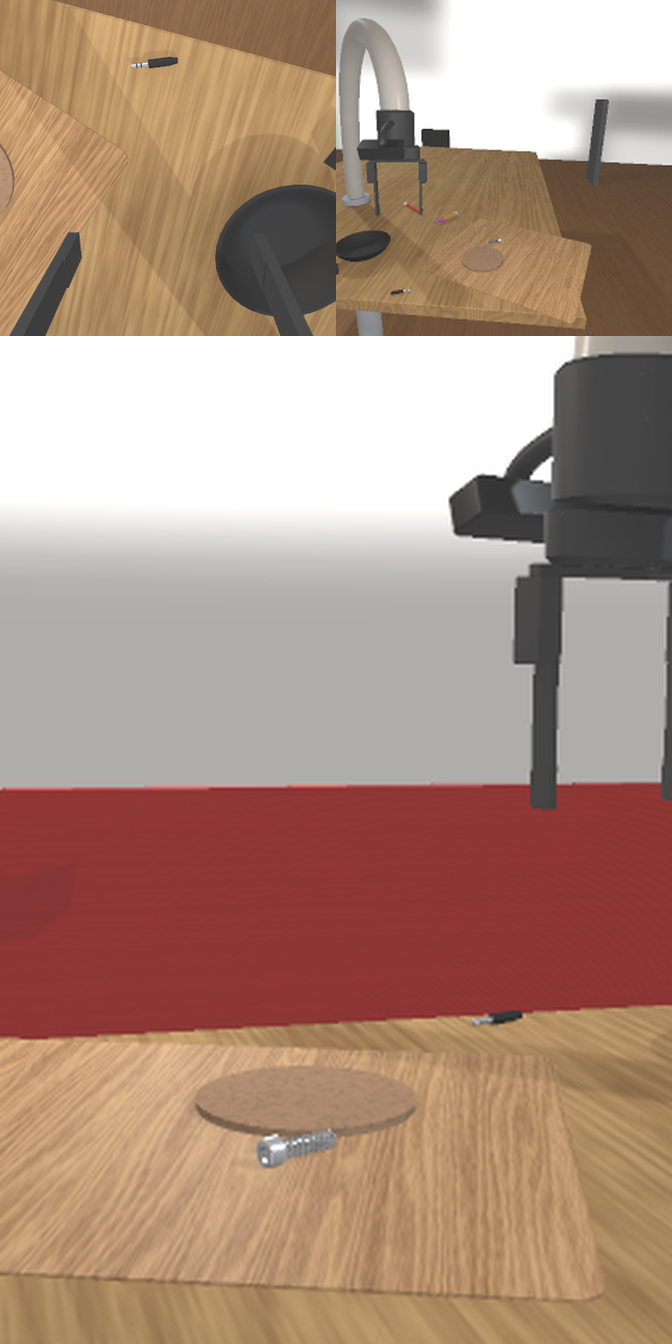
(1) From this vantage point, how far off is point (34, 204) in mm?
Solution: Measured from the camera, point (34, 204) is 305 mm away.
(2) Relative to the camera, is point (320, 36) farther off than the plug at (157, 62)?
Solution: yes
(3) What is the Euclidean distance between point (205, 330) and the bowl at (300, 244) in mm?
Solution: Between point (205, 330) and the bowl at (300, 244), the distance is 132 mm.
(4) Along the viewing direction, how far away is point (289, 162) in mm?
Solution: The distance from the camera to point (289, 162) is 295 mm.
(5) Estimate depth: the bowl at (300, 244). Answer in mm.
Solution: The distance between the lens and the bowl at (300, 244) is 315 mm.
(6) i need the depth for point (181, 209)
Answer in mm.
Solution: The distance between the lens and point (181, 209) is 308 mm.
